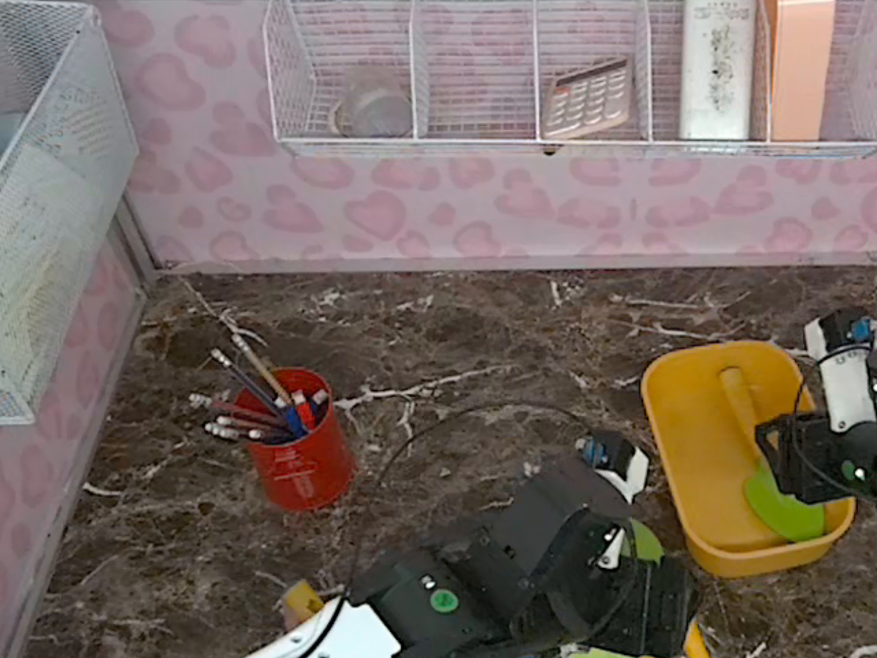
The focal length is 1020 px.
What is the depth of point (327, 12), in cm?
97.0
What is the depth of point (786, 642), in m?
0.931
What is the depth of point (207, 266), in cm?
127.0
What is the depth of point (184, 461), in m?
1.061
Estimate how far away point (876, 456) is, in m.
0.741
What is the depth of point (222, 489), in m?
1.043
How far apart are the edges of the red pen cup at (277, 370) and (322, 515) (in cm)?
15.3
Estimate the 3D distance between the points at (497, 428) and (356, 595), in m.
0.542
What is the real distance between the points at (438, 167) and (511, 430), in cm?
31.7
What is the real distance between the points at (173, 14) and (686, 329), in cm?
63.2
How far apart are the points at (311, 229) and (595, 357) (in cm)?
38.8
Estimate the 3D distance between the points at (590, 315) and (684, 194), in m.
0.181
